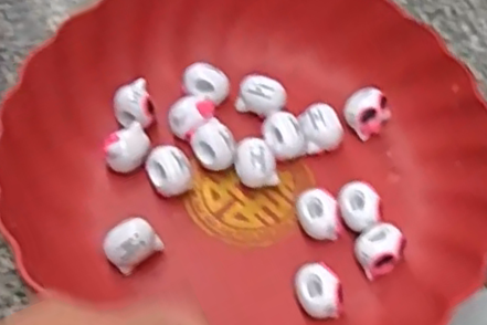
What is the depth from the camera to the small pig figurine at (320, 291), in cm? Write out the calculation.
Edge pixels: (317, 262), (318, 319)
True size across the view ≈ 2.8 cm
Apparent size = √((318 − 317)² + (319 − 262)²) = 57 px
Focal length ≈ 710 px
Depth = focal length × true size / apparent size = 710 × 2.8 / 57 = 34.9 cm
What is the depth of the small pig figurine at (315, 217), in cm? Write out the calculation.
Edge pixels: (318, 188), (318, 240)
True size across the view ≈ 2.7 cm
Apparent size = 240 − 188 = 52 px
Depth = focal length × true size / apparent size = 710 × 2.7 / 52 = 36.9 cm
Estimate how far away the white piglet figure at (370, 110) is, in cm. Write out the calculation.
Edge pixels: (349, 127), (385, 96)
True size across the view ≈ 2.7 cm
Apparent size = √((385 − 349)² + (127 − 96)²) = 48 px
Depth = focal length × true size / apparent size = 710 × 2.7 / 48 = 39.9 cm
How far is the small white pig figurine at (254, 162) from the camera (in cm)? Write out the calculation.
Edge pixels: (256, 137), (256, 188)
True size across the view ≈ 2.7 cm
Apparent size = 188 − 137 = 51 px
Depth = focal length × true size / apparent size = 710 × 2.7 / 51 = 37.6 cm
